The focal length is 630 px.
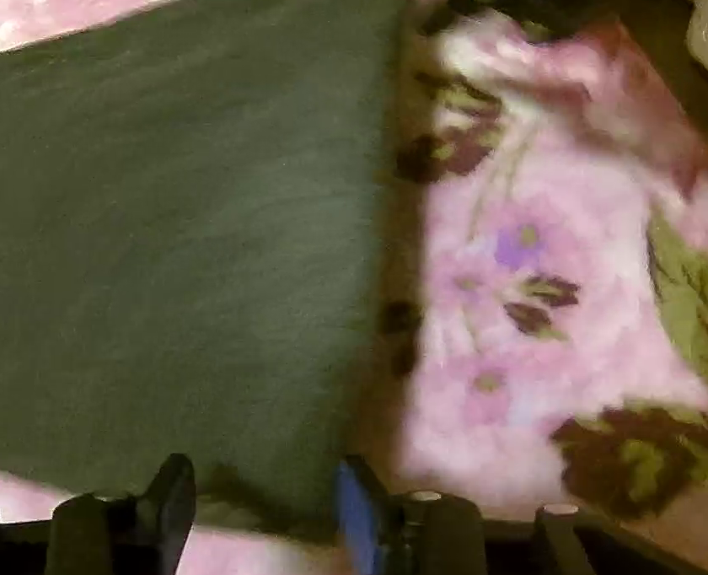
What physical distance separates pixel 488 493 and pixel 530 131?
15.2cm

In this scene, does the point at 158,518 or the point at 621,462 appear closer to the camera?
the point at 158,518

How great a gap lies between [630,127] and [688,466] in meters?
0.145

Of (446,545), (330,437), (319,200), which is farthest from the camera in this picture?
(319,200)

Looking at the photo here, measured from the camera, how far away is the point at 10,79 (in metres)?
0.332

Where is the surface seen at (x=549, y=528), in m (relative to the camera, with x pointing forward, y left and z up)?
(0.089, -0.031, -0.036)

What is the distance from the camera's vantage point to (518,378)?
0.211m

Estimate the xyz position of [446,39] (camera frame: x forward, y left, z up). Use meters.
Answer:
(0.296, -0.049, 0.124)

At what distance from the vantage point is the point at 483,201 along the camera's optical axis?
24.7 cm

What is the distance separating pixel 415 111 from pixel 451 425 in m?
0.143

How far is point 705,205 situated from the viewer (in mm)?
229

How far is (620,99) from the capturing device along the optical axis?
0.853 feet

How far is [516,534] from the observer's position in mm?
93

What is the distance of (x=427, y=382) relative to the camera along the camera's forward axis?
21.6cm

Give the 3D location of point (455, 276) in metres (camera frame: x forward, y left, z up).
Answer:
(0.234, -0.038, 0.005)

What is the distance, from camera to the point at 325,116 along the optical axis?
25.0 cm

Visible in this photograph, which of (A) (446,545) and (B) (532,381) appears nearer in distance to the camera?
(A) (446,545)

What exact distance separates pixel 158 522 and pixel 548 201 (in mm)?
196

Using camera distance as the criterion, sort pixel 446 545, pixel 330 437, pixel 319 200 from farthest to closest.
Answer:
pixel 319 200 > pixel 330 437 > pixel 446 545

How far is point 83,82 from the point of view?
1.023 ft

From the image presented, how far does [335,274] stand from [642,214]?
12.6 centimetres

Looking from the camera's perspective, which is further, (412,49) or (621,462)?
(412,49)

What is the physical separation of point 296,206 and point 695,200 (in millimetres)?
163
